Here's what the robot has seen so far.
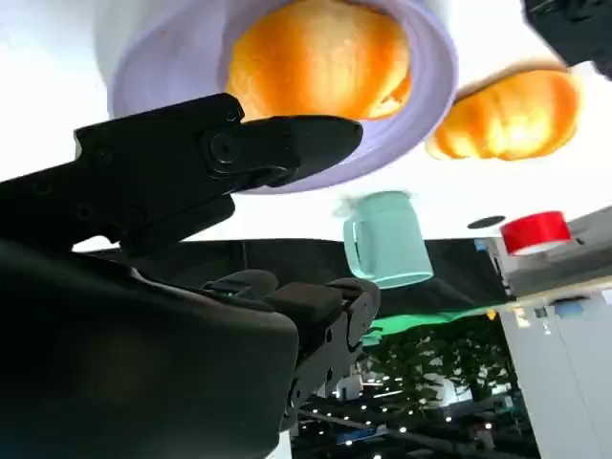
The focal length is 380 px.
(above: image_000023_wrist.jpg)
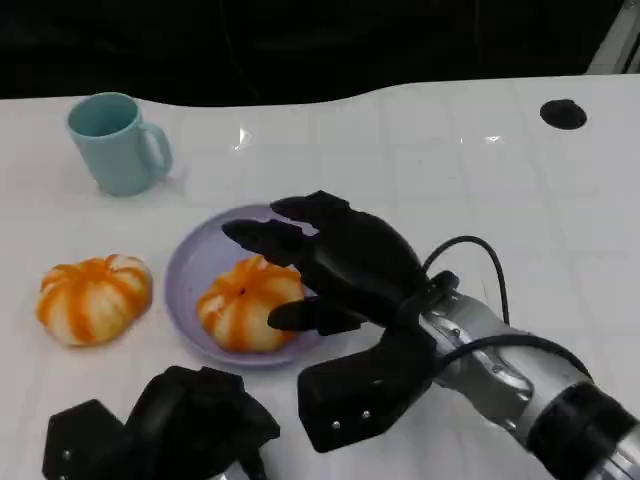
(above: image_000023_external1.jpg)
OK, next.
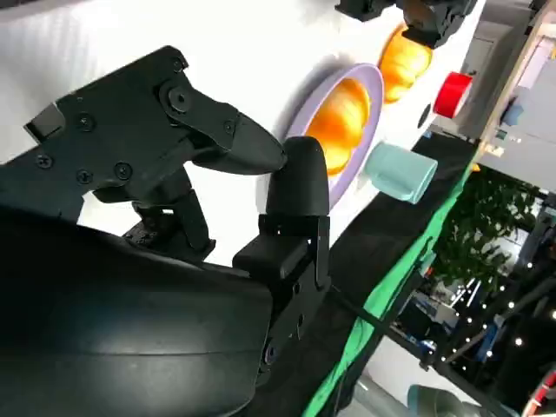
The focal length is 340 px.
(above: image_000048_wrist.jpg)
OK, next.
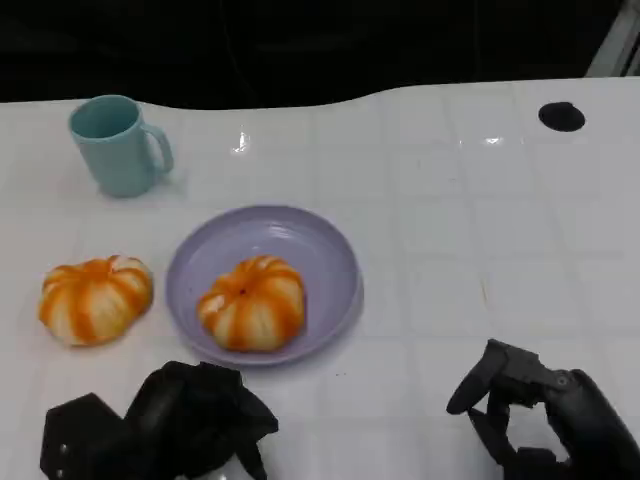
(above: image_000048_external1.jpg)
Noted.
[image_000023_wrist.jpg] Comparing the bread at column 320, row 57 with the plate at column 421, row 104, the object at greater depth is the plate.
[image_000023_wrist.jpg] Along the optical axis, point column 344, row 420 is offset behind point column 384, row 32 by 217.6 inches.
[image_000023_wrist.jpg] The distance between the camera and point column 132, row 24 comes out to 6.8 inches.
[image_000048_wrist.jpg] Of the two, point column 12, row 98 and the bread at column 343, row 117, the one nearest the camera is point column 12, row 98.
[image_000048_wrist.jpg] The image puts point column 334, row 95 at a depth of 12.1 inches.
